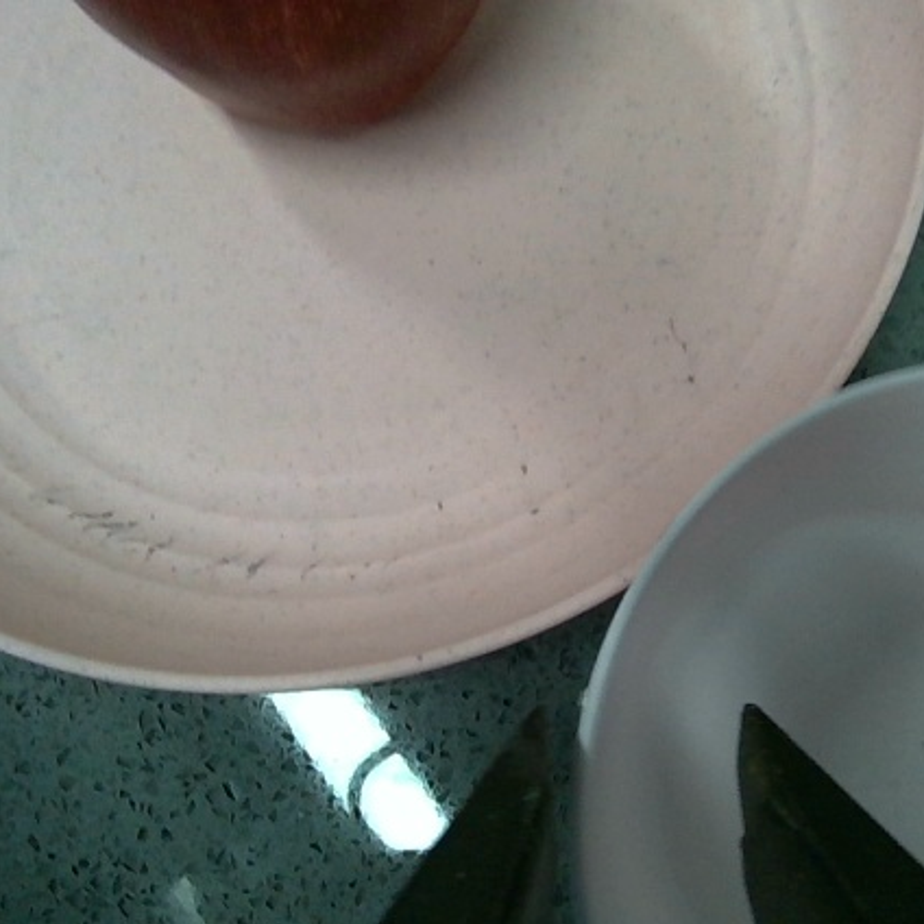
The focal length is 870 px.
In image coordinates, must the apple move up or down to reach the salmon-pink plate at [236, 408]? down
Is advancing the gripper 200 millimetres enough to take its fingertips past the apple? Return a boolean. true
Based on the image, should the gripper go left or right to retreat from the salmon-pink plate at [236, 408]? right
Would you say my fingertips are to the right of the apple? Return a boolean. true
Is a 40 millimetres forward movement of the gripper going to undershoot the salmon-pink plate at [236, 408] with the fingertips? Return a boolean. true
